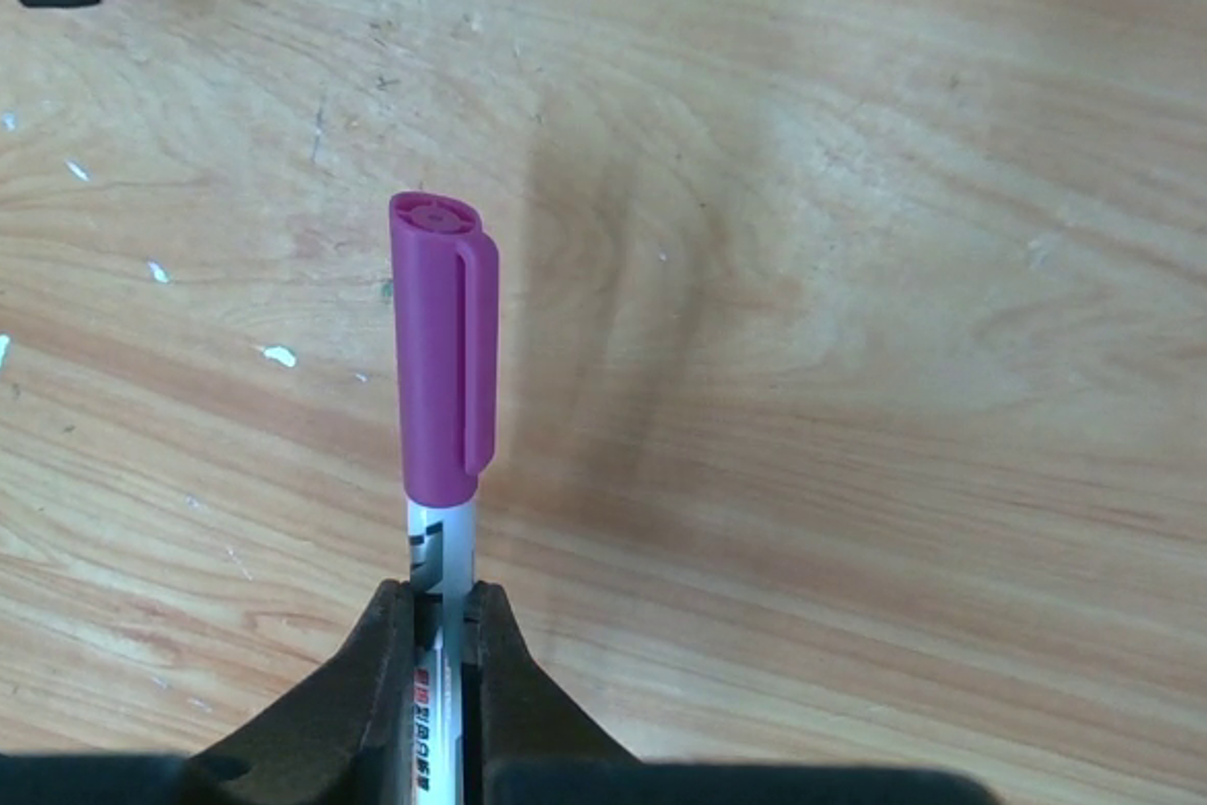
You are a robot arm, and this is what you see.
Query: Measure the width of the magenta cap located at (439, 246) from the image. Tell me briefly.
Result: To grasp the magenta cap located at (439, 246), the gripper must open about 13 mm.
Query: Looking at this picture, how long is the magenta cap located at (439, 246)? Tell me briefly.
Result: The length of the magenta cap located at (439, 246) is about 41 mm.
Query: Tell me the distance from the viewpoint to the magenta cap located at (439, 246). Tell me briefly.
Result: The estimated depth of the magenta cap located at (439, 246) from the camera is 106 mm.
